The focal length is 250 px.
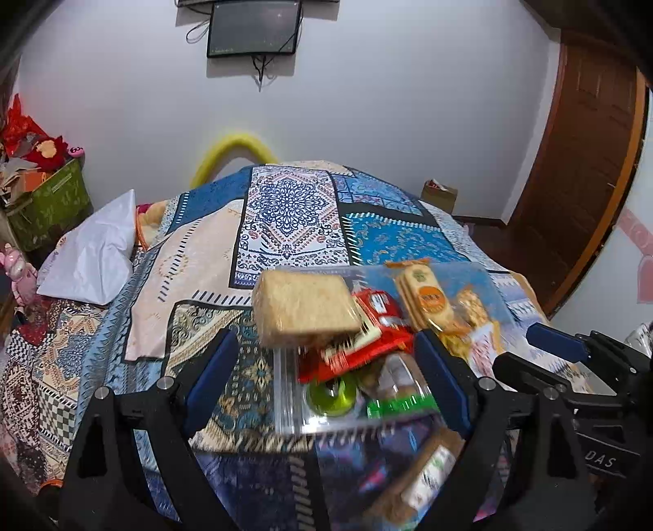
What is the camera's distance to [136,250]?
560mm

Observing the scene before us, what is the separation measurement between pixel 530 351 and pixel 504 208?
204.9 cm

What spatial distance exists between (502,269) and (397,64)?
113.9 cm

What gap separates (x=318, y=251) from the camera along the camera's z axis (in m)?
0.37

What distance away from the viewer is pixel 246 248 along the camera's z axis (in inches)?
13.72

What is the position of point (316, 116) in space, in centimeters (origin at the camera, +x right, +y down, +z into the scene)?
(-5.0, -72.0, 107.7)

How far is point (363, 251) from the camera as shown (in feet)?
1.21

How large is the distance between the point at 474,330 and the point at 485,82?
1.65 meters

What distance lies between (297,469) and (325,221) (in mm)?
355

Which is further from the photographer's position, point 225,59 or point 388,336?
point 225,59

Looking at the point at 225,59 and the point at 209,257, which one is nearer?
the point at 209,257

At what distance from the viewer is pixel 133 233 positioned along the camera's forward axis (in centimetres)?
54.5

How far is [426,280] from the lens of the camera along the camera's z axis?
0.768 ft

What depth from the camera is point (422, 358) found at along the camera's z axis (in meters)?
0.10

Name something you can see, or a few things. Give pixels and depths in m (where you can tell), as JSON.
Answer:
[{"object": "patterned quilt", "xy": [286, 213], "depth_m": 0.414}, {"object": "white pillow", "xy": [94, 253]}, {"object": "red packet", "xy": [367, 337], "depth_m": 0.189}, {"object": "green bin", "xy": [45, 204]}, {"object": "clear plastic box", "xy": [286, 392]}, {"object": "wooden door", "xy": [584, 163]}]

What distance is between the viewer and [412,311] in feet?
0.72

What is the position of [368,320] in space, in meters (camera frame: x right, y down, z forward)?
(0.034, 0.047, 0.200)

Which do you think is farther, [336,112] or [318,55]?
[336,112]
